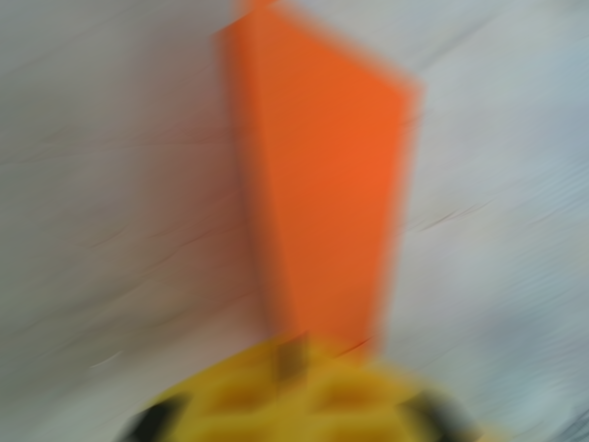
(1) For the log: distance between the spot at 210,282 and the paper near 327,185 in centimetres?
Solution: 5.3 cm
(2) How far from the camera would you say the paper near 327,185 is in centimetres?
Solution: 13.0 cm
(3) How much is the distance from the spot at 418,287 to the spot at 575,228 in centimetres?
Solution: 23.2 cm
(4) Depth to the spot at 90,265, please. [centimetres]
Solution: 8.9 cm
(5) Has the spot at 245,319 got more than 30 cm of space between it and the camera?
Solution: nope
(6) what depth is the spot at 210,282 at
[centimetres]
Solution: 11.0 cm
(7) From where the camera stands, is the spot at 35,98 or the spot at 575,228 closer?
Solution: the spot at 35,98
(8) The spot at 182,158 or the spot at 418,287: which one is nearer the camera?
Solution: the spot at 182,158
